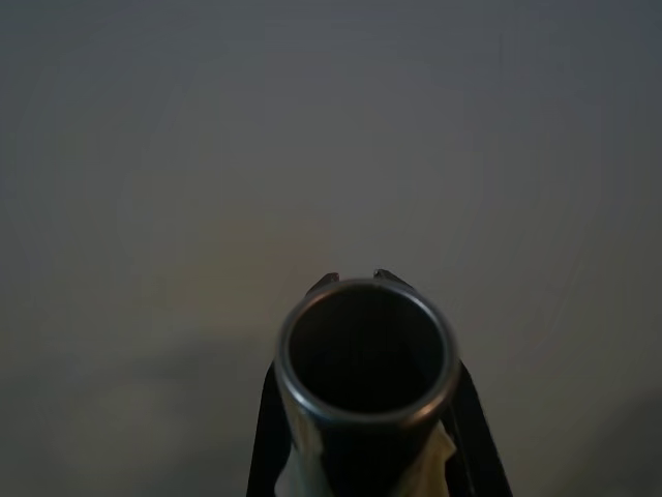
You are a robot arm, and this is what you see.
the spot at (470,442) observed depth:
6.8 cm.
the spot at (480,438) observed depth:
6.9 cm.
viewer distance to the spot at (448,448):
6.5 cm.
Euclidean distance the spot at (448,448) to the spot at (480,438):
0.8 cm.
